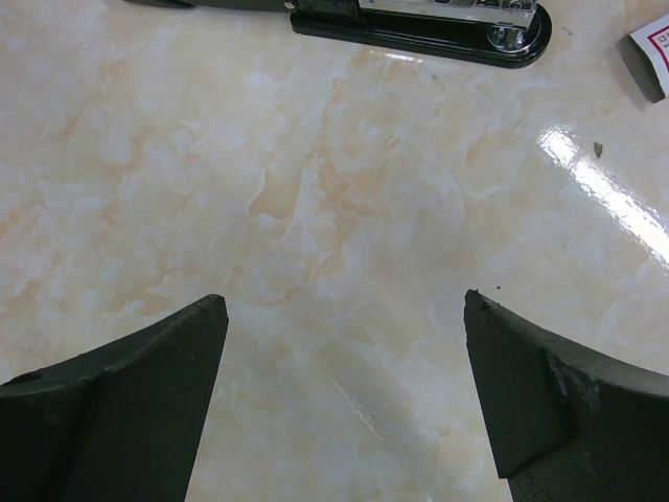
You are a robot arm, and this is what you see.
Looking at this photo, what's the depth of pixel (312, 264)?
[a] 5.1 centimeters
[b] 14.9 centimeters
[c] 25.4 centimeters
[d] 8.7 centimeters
[c]
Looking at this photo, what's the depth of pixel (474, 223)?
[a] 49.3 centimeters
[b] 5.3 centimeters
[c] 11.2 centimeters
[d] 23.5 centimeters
[d]
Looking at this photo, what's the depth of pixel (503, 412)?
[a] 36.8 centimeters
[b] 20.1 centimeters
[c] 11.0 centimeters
[c]
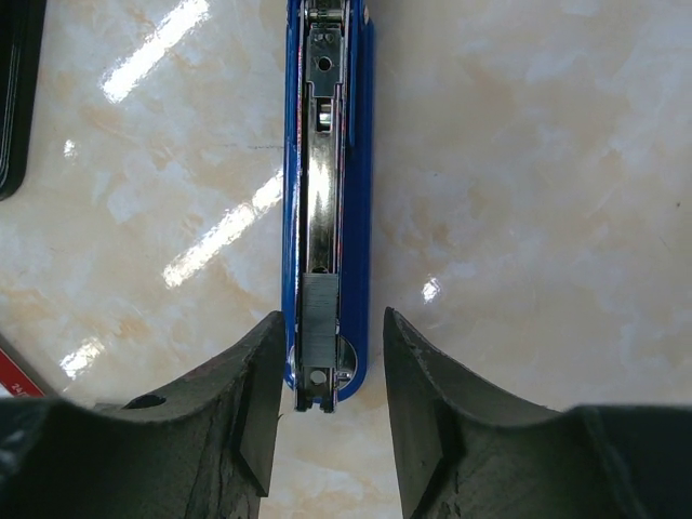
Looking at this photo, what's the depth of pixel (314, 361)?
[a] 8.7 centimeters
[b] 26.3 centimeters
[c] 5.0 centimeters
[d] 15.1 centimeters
[d]
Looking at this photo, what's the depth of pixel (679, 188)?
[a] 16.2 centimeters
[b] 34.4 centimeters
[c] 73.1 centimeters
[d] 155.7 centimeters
[a]
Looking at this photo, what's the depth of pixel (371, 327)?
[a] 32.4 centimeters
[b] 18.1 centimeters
[b]
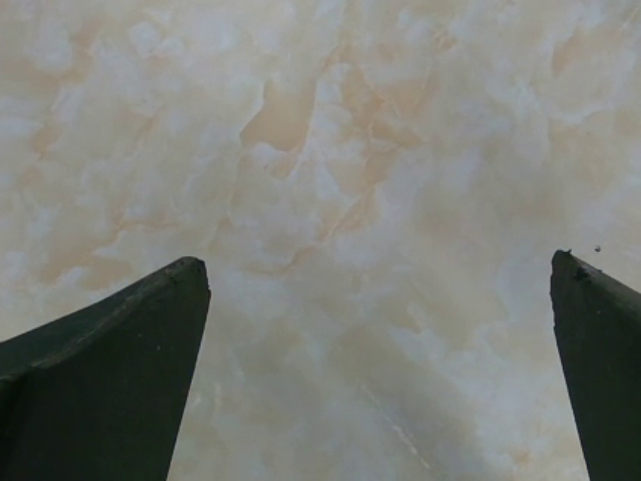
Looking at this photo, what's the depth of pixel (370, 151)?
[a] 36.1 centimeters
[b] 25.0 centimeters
[b]
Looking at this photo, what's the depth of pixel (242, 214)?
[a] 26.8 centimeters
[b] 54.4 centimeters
[a]
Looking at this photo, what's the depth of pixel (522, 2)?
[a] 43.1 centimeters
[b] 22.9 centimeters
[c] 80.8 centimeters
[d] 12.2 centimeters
[b]
